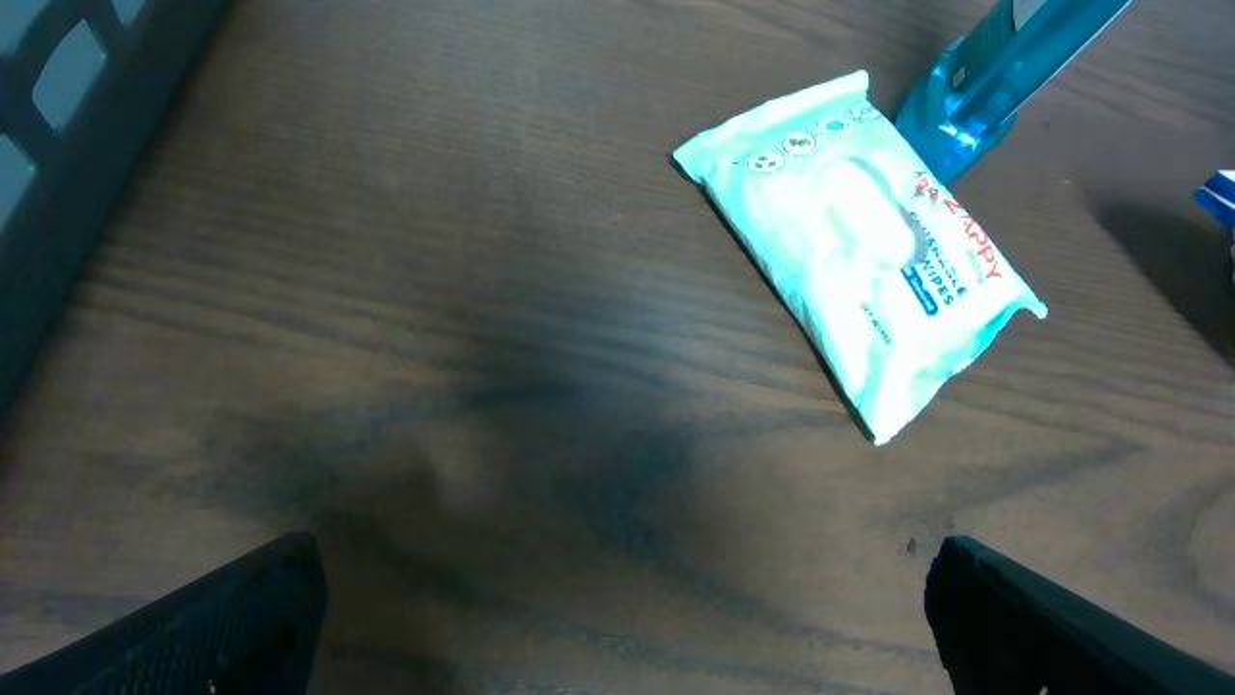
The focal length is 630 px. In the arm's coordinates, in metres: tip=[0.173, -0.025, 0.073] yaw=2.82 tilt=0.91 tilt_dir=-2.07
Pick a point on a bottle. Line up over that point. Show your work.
Bottle: pixel (996, 66)
Spot straight below the gripper: (546, 599)
Offset right in the picture ≈ 0.145 m
Offset up in the picture ≈ 0.181 m
Picture right, in the arm's axes = (cos(yaw), sin(yaw)) = (cos(2.82), sin(2.82)) = (-0.949, 0.316)
Picture up, in the arm's axes = (-sin(yaw), cos(yaw)) = (-0.316, -0.949)
Move = offset right × picture right + offset up × picture up = 0.145 × (-0.949, 0.316) + 0.181 × (-0.316, -0.949) = (-0.195, -0.126) m
Target = tip + move = (0.173, -0.025) + (-0.195, -0.126) = (-0.022, -0.151) m
Length of the move = √((-0.195)² + (-0.126)²) = 0.232 m
Lined up before the move (within 0.02 m)? 0.232 ≥ 0.02, so no
